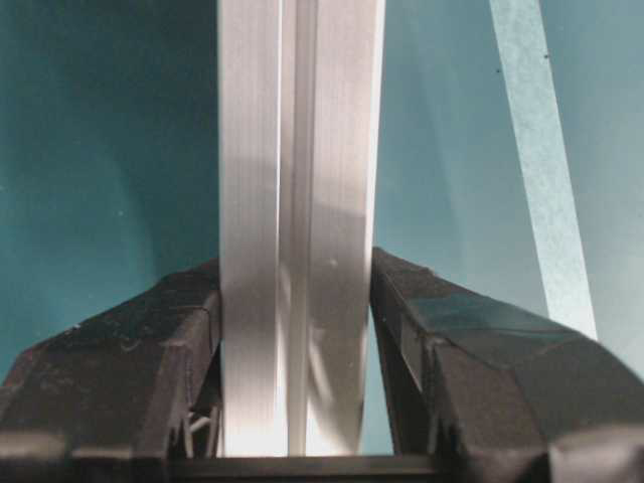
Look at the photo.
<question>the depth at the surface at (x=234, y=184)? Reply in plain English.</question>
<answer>It's roughly 5.0 inches from the lens.</answer>
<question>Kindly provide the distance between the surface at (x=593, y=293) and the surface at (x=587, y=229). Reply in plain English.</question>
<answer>They're about 0.7 inches apart.</answer>
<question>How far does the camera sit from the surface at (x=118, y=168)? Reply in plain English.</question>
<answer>7.3 inches from the camera.</answer>
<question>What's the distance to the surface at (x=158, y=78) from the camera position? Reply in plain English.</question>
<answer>I'd estimate 7.0 inches.</answer>
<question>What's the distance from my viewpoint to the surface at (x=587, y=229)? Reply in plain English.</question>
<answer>It's roughly 6.9 inches from the lens.</answer>
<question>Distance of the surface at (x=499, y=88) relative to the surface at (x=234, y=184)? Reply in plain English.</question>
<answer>My estimate is 3.2 inches.</answer>
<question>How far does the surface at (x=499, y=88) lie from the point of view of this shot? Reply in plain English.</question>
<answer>6.6 inches from the camera.</answer>
